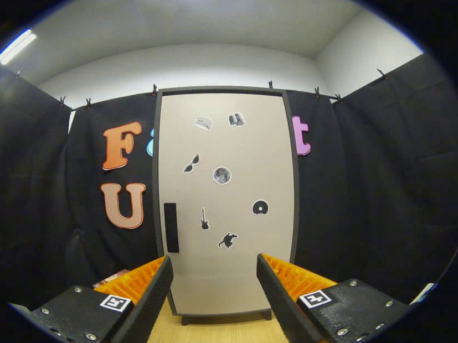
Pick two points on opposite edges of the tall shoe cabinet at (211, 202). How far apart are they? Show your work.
True span ≈ 34.9 cm
Edges: (158, 203), (296, 201)
Span in the image = √((296 - 158)² + (203 - 201)²) = 138 px
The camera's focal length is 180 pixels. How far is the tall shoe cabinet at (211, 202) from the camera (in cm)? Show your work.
Depth = focal length · true span / span in the image = 180 · 34.9 / 138 = 45.5 cm
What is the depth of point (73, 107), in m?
1.01
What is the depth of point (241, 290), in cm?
42.5
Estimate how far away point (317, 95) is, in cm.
102.4
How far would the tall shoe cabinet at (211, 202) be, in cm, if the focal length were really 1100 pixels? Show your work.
Depth = focal length · true span / span in the image = 1100 · 34.9 / 138 = 278.2 cm
